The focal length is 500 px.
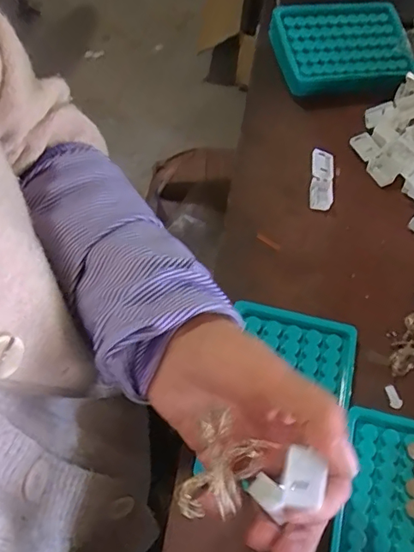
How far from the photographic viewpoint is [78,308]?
305 mm

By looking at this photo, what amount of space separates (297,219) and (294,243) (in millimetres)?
26

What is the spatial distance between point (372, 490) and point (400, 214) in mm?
246

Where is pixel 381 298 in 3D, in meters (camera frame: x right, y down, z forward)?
(0.144, 0.019, 0.401)

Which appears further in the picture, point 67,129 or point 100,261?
point 67,129

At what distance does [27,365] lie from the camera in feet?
0.926

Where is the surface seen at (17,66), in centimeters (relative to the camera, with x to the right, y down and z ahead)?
(-12.1, -13.4, 35.1)

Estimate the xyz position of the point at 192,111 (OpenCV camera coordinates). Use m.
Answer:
(-0.040, -0.508, 1.630)

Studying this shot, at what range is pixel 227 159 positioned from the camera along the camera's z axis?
1.029 m

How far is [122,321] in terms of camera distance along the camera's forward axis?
0.909 feet

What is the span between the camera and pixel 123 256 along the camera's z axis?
0.303m

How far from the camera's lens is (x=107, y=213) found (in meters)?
0.338

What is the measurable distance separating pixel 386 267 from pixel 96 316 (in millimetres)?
251

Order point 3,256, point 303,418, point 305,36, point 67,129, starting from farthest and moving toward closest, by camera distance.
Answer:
point 305,36 > point 67,129 > point 3,256 > point 303,418

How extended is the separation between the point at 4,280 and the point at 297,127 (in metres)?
0.323

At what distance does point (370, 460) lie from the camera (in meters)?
0.323

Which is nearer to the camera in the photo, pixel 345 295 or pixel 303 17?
pixel 345 295

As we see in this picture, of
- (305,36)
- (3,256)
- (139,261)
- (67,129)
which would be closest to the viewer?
(3,256)

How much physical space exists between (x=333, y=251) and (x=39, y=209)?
0.234m

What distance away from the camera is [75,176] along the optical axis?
0.359 metres

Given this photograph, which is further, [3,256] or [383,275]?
[383,275]

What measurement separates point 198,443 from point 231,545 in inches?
2.84

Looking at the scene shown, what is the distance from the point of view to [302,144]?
0.475 meters
